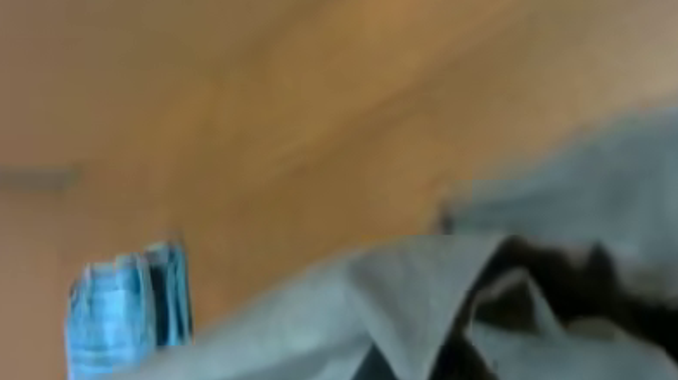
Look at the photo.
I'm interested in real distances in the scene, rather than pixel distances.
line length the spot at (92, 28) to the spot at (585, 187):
20.7 in
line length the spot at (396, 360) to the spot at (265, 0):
22.6 in
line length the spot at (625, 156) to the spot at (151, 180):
26.1 in
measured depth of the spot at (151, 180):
33.0 in
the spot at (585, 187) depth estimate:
14.6 in
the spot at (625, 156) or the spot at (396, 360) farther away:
the spot at (625, 156)
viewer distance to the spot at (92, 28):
24.5 in
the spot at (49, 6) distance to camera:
22.9 in
